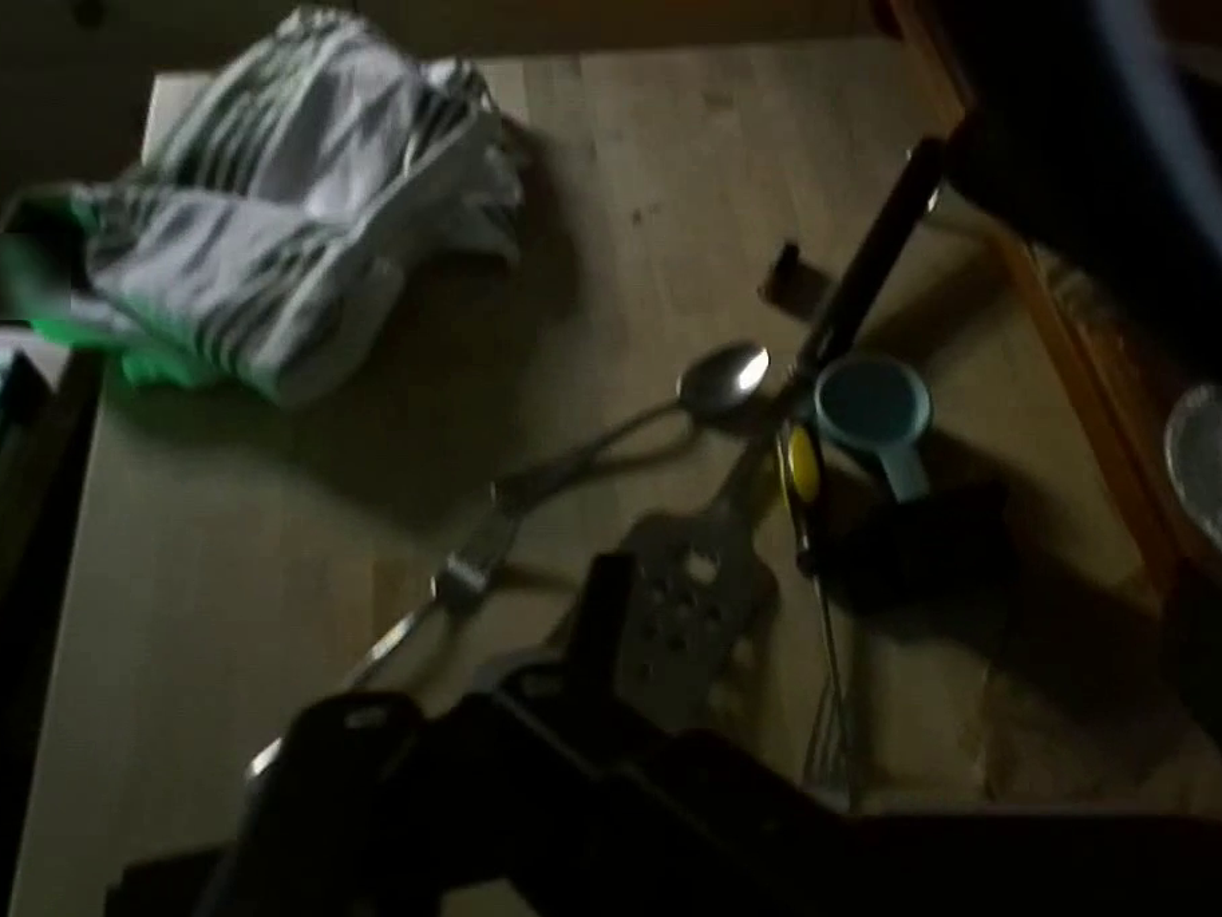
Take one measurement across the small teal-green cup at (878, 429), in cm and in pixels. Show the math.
Real size: about 6.5 cm
Edges: (818, 429), (928, 429)
Apparent size = 928 - 818 = 110 px
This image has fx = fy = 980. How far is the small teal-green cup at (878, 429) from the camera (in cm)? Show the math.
Distance from the camera = focal length * real size / apparent size = 980 * 6.5 / 110 = 57.9 cm
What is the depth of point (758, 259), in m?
0.699
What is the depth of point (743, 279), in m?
0.687
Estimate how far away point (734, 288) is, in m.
0.682
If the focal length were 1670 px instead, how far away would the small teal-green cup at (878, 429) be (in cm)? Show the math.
Distance from the camera = focal length * real size / apparent size = 1670 * 6.5 / 110 = 98.7 cm
